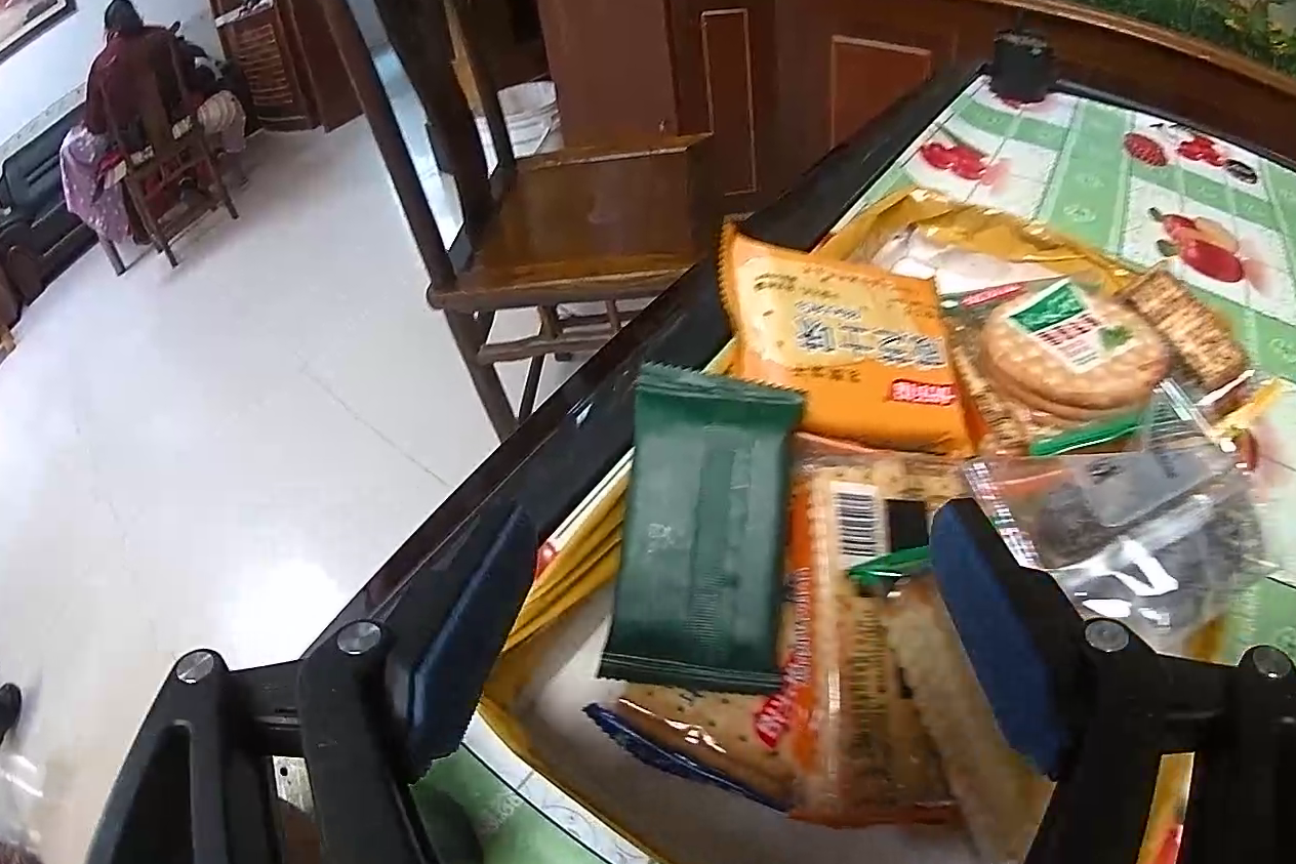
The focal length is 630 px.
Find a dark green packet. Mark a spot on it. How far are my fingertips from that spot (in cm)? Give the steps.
Where the fingertips would meet: pixel (731, 504), depth ≈ 13.1 cm
Dark green packet: pixel (706, 539), depth ≈ 16.7 cm
Ahead = object depth - fingertip depth = 16.7 - 13.1 = 3.6 cm
Right of the fingertips ≈ -0.7 cm
Down from the fingertips ≈ 2.0 cm
Total distance = √(ahead² + right² + down²) = √(3.6² + (-0.7)² + 2.0²) = 4.2 cm
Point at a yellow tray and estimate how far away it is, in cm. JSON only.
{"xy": [895, 214], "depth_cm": 29.1}
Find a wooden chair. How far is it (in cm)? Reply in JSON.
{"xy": [557, 220], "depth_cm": 89.8}
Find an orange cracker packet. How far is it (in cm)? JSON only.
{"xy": [854, 703], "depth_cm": 13.4}
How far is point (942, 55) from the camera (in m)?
1.148
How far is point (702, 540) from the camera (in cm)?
16.7
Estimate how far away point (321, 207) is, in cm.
208.9
